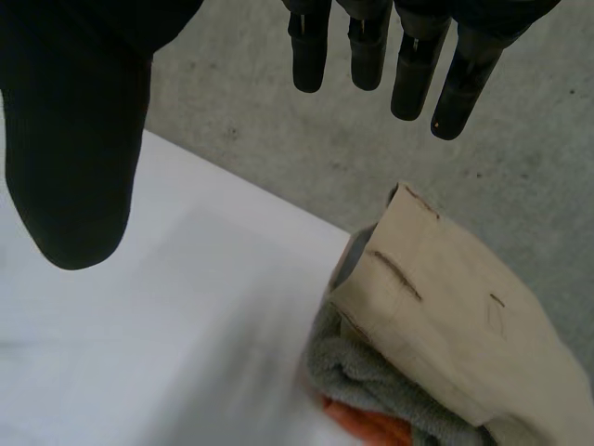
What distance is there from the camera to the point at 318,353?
11.09 inches

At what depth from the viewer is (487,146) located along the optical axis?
24.42 inches

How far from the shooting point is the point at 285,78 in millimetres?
638

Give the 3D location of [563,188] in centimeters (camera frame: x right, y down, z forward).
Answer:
(46.5, -5.5, 62.3)

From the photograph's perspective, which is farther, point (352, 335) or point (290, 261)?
point (290, 261)

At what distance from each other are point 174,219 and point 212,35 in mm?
352

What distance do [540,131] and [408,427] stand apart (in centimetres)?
53.2

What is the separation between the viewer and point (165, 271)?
1.298 feet

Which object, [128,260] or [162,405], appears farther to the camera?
[128,260]

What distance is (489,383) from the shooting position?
23.5 cm

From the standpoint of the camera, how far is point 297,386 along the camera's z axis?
0.341m

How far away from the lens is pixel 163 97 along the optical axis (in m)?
0.689

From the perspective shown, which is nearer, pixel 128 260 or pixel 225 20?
pixel 128 260

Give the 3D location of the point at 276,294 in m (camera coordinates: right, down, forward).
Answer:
(-0.022, 0.090, 0.447)

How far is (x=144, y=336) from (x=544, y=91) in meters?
0.662

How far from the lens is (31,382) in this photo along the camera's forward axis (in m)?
0.248

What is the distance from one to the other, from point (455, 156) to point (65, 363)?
62.2cm

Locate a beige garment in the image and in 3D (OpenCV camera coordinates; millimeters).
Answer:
(446, 316), at (106, 67, 252)
